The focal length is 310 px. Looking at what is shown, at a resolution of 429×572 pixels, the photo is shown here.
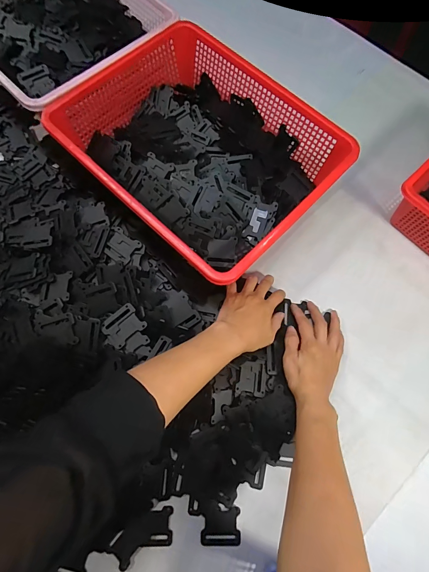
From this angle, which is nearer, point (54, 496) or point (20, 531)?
point (20, 531)

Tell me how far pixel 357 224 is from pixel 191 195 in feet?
0.974

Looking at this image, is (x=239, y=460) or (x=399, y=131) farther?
(x=399, y=131)

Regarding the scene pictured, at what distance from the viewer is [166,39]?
1.716ft

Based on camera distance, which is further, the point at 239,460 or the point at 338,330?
the point at 338,330

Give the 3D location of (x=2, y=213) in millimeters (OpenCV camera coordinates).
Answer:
(-348, -118, 511)

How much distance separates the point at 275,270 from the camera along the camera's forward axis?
1.736ft

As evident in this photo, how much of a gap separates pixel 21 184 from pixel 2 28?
284 millimetres

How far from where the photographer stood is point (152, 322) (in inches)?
16.58

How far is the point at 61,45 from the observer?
1.794ft

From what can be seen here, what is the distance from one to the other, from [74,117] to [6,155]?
19.1 cm

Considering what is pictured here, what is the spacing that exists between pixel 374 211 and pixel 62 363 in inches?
22.15

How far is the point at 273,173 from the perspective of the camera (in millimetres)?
505

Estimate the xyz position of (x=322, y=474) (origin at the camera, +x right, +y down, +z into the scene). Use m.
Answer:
(0.110, 0.192, 0.318)

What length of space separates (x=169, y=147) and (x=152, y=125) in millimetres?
59

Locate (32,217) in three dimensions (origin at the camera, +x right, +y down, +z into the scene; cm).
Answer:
(-29.0, -11.0, 49.7)

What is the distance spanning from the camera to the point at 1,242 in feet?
1.591

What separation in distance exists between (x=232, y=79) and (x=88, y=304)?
445 mm

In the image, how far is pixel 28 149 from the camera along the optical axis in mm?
577

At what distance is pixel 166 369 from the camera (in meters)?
0.311

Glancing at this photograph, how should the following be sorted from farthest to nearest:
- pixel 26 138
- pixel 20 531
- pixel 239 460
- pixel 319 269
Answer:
1. pixel 26 138
2. pixel 319 269
3. pixel 239 460
4. pixel 20 531

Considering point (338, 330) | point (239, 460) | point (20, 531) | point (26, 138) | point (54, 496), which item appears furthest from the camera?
point (26, 138)

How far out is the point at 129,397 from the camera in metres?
0.283
